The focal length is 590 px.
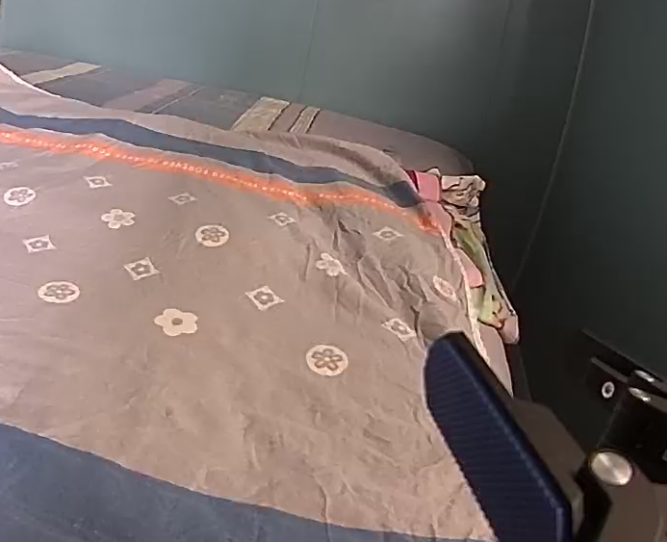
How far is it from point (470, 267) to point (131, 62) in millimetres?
1522

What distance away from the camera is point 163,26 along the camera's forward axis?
5.953 feet

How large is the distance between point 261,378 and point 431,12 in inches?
59.00

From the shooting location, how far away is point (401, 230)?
0.86 metres

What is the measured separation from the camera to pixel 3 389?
0.43 meters

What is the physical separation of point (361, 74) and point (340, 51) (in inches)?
3.91

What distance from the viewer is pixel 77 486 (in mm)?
367

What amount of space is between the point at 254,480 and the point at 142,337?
0.21 m

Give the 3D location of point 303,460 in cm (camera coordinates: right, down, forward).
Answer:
(-1.8, 15.3, 46.4)

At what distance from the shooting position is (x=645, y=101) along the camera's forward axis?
120.7 centimetres

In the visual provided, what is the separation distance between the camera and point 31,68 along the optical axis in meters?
1.60

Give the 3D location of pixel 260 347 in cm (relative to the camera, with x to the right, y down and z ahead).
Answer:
(-7.3, 7.8, 60.1)

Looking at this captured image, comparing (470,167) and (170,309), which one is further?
(470,167)

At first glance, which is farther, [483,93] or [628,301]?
[483,93]

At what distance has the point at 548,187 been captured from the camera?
185.8 centimetres

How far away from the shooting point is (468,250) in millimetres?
963

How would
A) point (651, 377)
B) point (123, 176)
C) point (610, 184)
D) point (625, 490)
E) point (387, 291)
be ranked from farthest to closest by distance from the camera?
1. point (610, 184)
2. point (123, 176)
3. point (387, 291)
4. point (651, 377)
5. point (625, 490)

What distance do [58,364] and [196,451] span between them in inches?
6.11

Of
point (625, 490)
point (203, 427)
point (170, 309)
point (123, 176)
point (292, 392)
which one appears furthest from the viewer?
point (123, 176)

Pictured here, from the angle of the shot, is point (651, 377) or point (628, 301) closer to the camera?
point (651, 377)

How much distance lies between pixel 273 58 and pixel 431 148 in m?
0.58

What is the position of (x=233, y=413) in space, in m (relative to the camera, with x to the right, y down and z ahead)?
(-0.082, 0.125, 0.501)

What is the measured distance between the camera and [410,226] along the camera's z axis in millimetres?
891
